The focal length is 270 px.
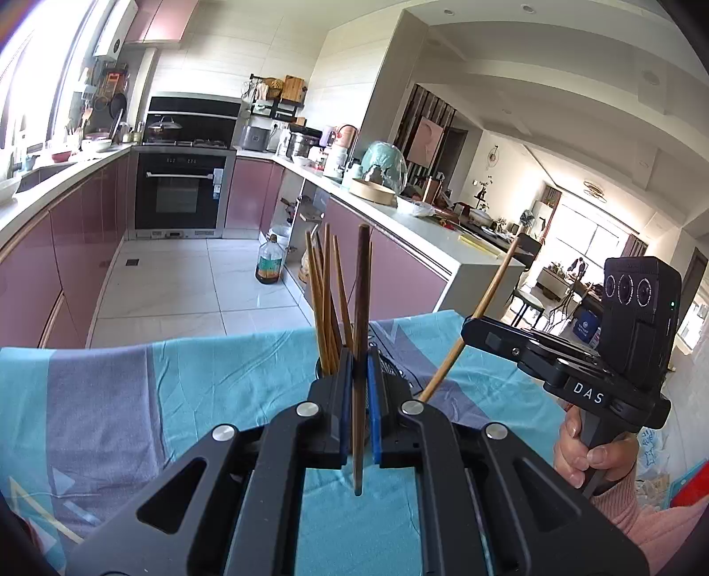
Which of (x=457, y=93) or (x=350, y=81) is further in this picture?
(x=457, y=93)

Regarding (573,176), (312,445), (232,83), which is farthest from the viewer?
(573,176)

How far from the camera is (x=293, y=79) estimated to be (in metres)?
2.081

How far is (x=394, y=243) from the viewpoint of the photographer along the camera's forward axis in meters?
0.972

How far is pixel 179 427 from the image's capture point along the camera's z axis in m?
0.211

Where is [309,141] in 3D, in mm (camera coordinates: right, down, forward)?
(-358, -1076, 1825)

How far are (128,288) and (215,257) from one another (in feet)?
2.486

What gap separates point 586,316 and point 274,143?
14.019ft

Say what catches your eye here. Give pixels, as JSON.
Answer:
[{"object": "dark chopstick", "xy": [362, 310]}]

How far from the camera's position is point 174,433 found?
20.3 cm

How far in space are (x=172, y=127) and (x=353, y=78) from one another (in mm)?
1472

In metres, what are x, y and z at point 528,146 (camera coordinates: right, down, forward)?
(2.906, -2.353, 3.512)

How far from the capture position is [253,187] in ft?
6.815

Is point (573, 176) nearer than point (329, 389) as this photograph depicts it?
No

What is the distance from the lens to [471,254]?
87.7 cm

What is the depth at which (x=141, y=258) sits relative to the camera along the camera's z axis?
1.533 meters

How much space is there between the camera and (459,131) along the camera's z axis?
12.158 ft

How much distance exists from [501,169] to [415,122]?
2325 millimetres
